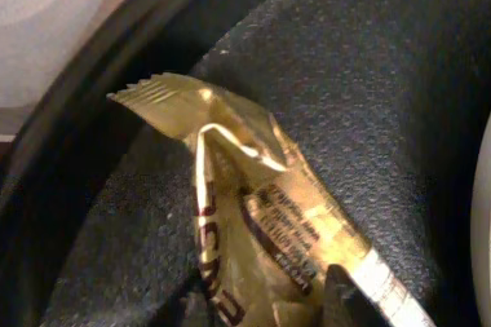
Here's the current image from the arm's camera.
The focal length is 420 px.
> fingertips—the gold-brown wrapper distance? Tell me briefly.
Measured from the fingertips, the gold-brown wrapper is 0.017 m away.
